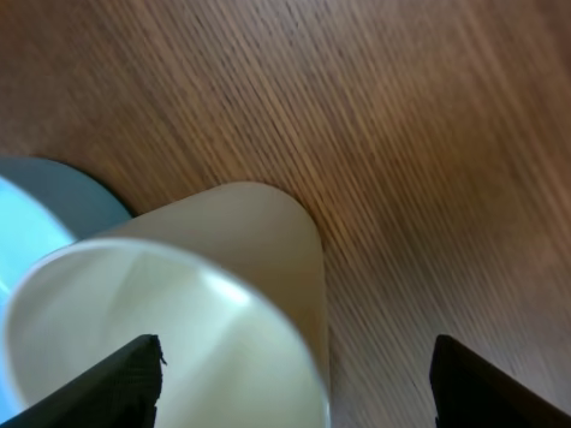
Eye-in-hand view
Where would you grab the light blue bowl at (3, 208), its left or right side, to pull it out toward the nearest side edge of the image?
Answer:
Left.
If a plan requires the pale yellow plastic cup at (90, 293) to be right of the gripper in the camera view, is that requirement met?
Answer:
No.
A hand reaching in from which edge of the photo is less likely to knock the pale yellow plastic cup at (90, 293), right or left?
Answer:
Right.
